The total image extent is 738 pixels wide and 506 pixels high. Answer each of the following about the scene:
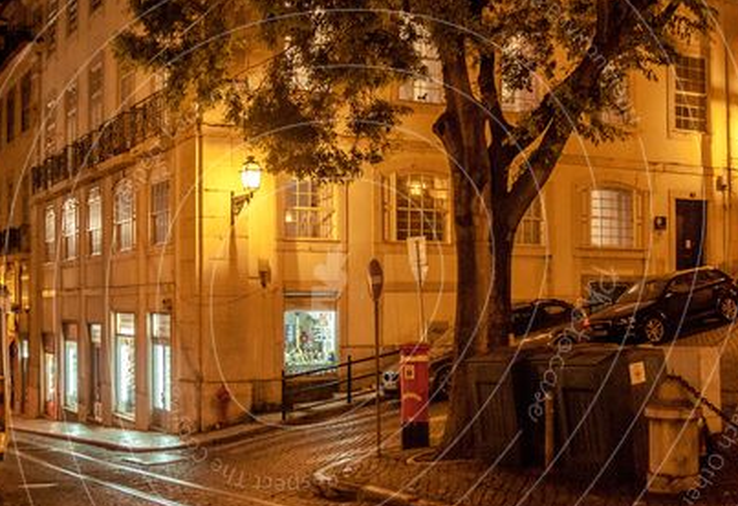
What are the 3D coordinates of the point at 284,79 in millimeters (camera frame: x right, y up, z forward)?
(-1421, 2878, 18185)

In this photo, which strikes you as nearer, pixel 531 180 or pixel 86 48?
pixel 531 180

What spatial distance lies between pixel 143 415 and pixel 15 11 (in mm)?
23985

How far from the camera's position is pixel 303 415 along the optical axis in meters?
24.6

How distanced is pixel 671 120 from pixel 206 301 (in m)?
15.5

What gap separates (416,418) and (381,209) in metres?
11.1

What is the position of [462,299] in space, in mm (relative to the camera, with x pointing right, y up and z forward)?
(1398, -711, 16148)

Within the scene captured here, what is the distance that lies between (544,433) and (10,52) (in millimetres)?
34036

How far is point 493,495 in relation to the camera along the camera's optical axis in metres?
13.1

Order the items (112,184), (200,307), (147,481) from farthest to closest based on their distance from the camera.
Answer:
(112,184)
(200,307)
(147,481)

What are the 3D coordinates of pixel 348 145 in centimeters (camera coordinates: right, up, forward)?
(-51, 260, 2657)

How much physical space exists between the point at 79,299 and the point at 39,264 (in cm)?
519

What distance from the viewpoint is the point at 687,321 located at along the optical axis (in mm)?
25576

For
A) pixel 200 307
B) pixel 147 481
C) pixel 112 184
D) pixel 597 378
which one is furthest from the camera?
pixel 112 184

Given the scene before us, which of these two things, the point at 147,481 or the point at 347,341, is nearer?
the point at 147,481

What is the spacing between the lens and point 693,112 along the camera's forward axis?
33.3 meters

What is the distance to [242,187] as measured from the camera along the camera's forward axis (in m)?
26.1

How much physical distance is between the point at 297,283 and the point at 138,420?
639 cm

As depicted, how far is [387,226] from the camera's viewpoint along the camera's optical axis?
27.9 m

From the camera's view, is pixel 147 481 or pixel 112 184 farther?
pixel 112 184

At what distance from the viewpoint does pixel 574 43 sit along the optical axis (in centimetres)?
1712

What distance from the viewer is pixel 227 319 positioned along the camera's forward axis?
25.7 m

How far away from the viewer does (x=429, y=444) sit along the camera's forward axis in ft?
57.5
